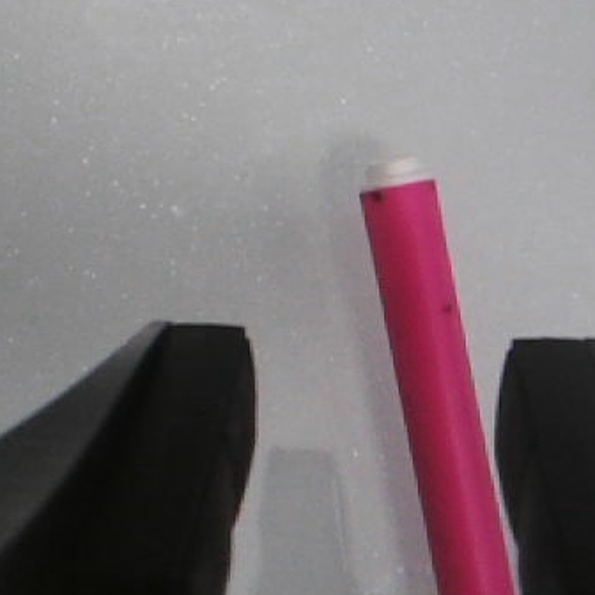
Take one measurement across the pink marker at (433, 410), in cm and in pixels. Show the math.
Actual size: about 1.4 cm
Edges: (404, 416), (476, 402)
Size in the image = sqrt((476 - 404)^2 + (416 - 402)^2) = 73 px
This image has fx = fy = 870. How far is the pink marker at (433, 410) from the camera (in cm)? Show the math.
Depth = focal length * actual size / size in the image = 870 * 1.4 / 73 = 16.7 cm
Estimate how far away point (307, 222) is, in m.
0.18
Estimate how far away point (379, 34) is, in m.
0.18
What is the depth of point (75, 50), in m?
0.18
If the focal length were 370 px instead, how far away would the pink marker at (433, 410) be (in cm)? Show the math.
Depth = focal length * actual size / size in the image = 370 * 1.4 / 73 = 7.1 cm
